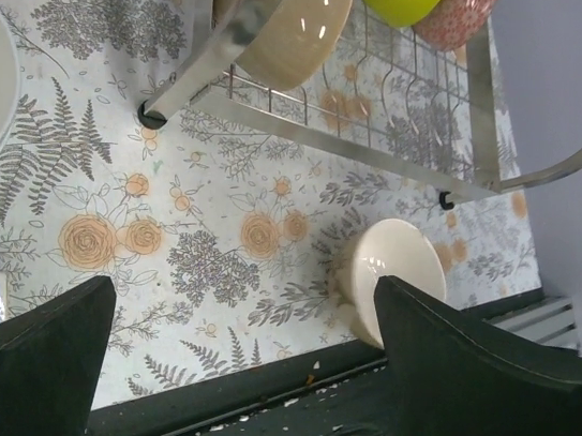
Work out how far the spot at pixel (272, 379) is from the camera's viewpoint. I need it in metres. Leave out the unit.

0.392

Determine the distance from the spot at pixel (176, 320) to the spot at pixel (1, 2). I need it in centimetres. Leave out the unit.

25.6

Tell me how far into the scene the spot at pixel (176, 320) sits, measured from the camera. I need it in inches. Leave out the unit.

13.5

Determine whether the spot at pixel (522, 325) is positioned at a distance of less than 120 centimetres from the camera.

yes

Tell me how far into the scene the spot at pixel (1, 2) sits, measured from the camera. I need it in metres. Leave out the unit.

0.301

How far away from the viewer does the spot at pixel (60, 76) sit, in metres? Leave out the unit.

0.318

